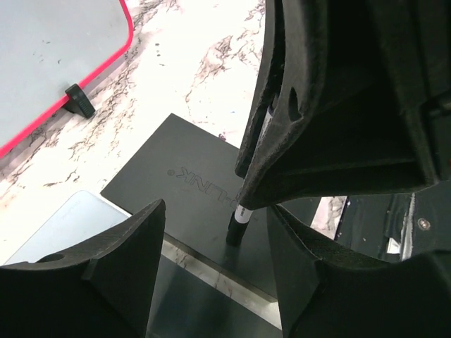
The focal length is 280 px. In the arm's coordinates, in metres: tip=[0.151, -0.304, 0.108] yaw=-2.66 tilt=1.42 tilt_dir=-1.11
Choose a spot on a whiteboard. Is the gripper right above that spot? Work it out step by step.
Whiteboard: at (58, 42)
Going straight down, the gripper lands at: (205, 244)
Offset right in the picture ≈ -0.138 m
Offset up in the picture ≈ 0.158 m
Picture right, in the arm's axes = (cos(yaw), sin(yaw)) = (cos(-2.66), sin(-2.66)) = (-0.886, -0.463)
Picture up, in the arm's axes = (-sin(yaw), cos(yaw)) = (0.463, -0.886)
Move = offset right * picture right + offset up * picture up = -0.138 * (-0.886, -0.463) + 0.158 * (0.463, -0.886) = (0.195, -0.076) m
Target = tip + move = (0.151, -0.304) + (0.195, -0.076) = (0.346, -0.380) m
Distance to move = sqrt(0.195^2 + (-0.076)^2) = 0.209 m
Lined up (within 0.02 m)? 0.209 >= 0.02, so no
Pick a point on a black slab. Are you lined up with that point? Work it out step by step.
Black slab: at (184, 165)
Going straight down, the gripper lands at: (205, 244)
Offset right in the picture ≈ -0.021 m
Offset up in the picture ≈ 0.065 m
Picture right, in the arm's axes = (cos(yaw), sin(yaw)) = (cos(-2.66), sin(-2.66)) = (-0.886, -0.463)
Picture up, in the arm's axes = (-sin(yaw), cos(yaw)) = (0.463, -0.886)
Move = offset right * picture right + offset up * picture up = -0.021 * (-0.886, -0.463) + 0.065 * (0.463, -0.886) = (0.049, -0.048) m
Target = tip + move = (0.151, -0.304) + (0.049, -0.048) = (0.200, -0.352) m
Distance to move = sqrt(0.049^2 + (-0.048)^2) = 0.069 m
Lined up (within 0.02 m)? 0.069 >= 0.02, so no
